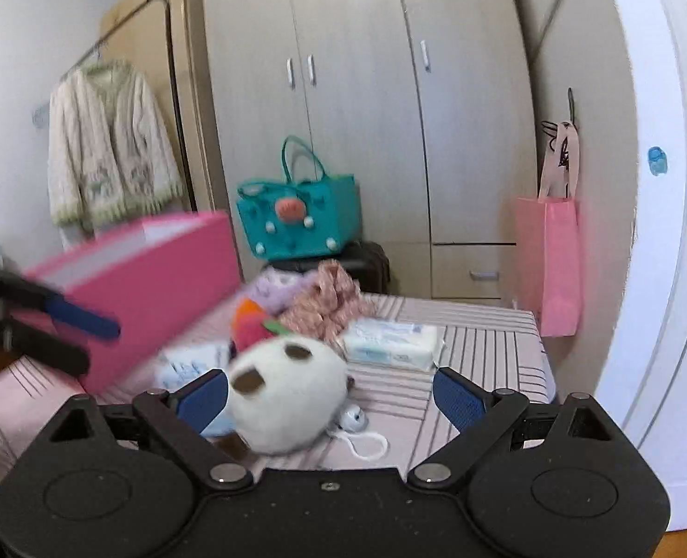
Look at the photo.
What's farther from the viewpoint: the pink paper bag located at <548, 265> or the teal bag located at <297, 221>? The teal bag sits farther back.
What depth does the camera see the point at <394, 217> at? The camera is 106.3 cm from the point at <394, 217>.
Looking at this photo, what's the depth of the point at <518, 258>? It's 82.6 cm away.
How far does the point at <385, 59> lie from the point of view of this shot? 87.8 cm from the camera.
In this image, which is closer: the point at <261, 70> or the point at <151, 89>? That's the point at <261, 70>.
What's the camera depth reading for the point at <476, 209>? 98.4 cm, roughly.
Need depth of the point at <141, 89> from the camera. Roughly 105.9 cm.
